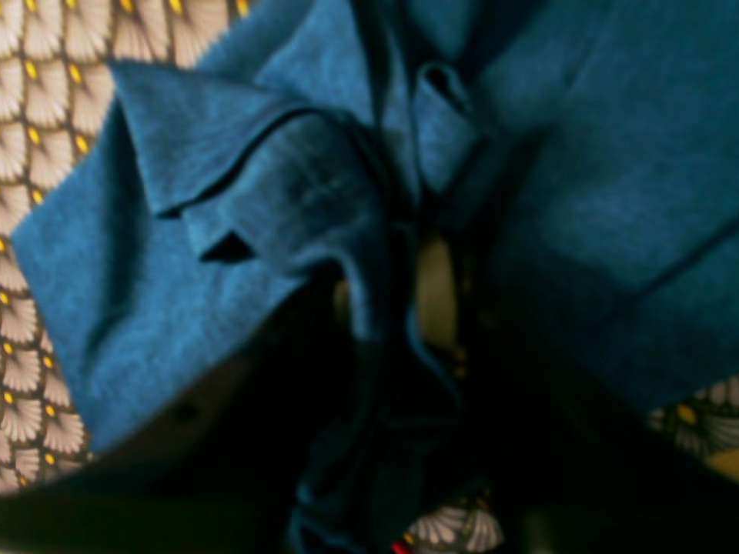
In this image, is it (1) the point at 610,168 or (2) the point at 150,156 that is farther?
(2) the point at 150,156

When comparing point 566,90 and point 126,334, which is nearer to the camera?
point 566,90

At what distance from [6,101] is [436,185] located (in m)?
0.208

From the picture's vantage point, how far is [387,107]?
0.348 feet

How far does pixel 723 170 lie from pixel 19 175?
0.270 m

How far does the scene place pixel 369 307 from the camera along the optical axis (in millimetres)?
97

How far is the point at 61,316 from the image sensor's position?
0.568 ft

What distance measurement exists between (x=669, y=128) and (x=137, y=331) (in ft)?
0.590

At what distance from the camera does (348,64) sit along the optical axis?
108mm

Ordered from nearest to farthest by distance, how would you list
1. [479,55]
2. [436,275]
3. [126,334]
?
1. [436,275]
2. [479,55]
3. [126,334]

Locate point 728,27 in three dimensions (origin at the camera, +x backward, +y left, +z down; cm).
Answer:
(-9.4, -8.7, -6.0)

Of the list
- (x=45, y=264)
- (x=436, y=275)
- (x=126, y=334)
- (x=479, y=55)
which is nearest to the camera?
(x=436, y=275)

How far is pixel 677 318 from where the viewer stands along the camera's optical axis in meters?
0.112

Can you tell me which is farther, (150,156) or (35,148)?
(35,148)

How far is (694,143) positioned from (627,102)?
0.064ft

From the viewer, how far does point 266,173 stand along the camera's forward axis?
0.109m

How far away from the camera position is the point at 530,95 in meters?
0.117

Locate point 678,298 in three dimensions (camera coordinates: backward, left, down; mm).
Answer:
(-110, -86, 6)

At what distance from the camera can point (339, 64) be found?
0.110 metres

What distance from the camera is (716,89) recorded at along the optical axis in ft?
0.318

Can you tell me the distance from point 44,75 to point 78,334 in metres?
0.112

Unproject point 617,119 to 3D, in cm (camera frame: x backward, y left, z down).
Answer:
(-10.7, -6.7, -4.2)

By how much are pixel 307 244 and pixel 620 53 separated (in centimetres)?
9.5
